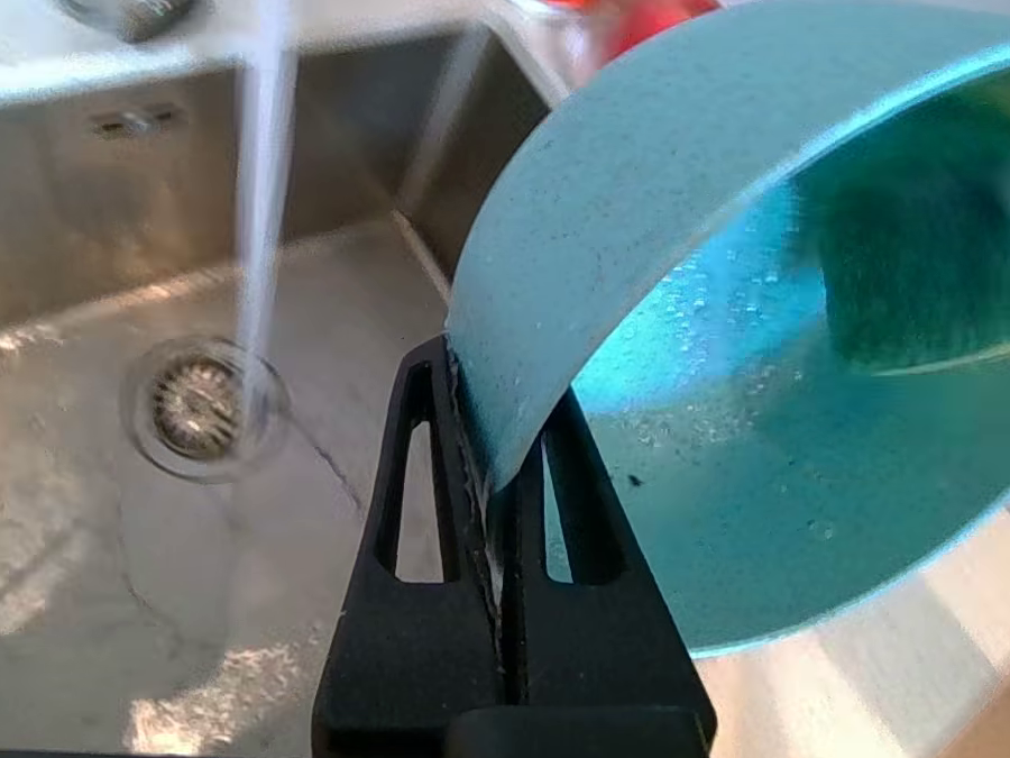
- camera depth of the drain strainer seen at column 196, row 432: 54 centimetres
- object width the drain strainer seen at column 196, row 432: 12 centimetres
